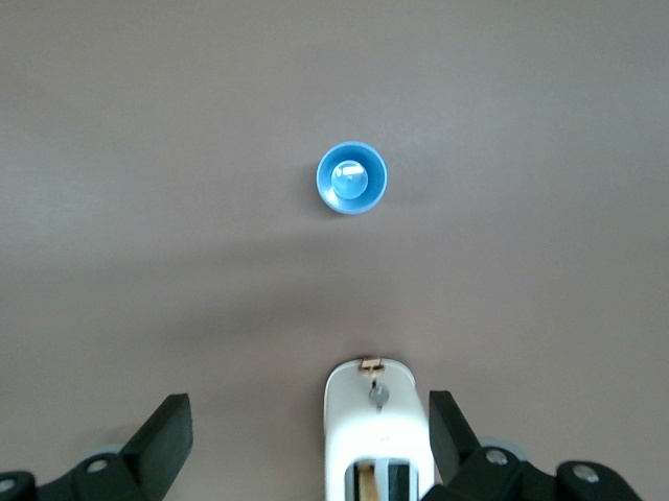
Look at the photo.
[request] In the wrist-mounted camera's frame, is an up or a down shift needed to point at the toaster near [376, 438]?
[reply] down
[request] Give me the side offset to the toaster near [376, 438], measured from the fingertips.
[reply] right: 0.058 m
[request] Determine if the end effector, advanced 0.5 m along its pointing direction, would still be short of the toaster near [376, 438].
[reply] no
